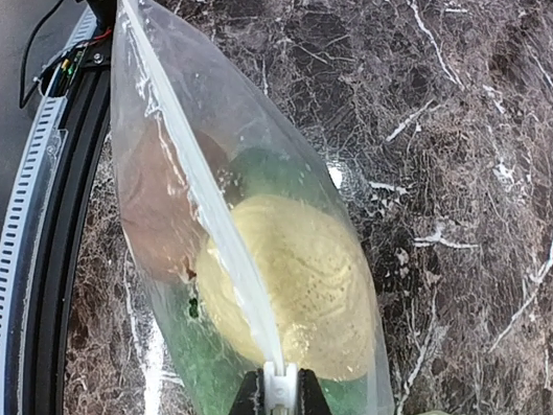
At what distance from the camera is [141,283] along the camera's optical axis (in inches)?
12.89

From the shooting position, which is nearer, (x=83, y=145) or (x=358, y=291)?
(x=358, y=291)

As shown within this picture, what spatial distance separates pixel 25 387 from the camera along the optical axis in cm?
29.4

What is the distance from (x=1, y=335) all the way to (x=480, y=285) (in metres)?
0.521

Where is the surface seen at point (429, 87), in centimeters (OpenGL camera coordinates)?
(18.0, 14.2, -38.1)

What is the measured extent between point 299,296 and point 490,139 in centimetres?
34.9

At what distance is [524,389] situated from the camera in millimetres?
268

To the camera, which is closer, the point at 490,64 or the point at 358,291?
the point at 358,291

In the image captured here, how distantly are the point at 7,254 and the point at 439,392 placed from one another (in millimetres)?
488

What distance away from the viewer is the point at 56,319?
0.320 metres

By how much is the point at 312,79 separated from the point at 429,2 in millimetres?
241

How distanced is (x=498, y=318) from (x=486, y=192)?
13.1 cm

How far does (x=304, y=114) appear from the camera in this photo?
1.231 ft

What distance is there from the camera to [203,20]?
436 millimetres

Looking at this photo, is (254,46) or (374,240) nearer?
(374,240)

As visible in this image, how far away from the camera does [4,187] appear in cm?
37.1

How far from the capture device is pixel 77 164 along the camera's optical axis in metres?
0.373

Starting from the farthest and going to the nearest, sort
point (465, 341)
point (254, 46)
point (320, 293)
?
point (254, 46), point (465, 341), point (320, 293)

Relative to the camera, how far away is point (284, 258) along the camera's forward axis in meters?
0.129

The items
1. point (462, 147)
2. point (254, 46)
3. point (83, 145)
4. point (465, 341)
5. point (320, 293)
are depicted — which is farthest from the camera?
point (254, 46)

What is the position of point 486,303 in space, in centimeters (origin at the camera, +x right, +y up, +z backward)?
(20.5, -9.4, -30.0)

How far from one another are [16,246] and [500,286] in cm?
53.2

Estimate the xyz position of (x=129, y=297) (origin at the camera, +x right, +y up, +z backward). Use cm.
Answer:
(-14.4, -8.8, -32.4)
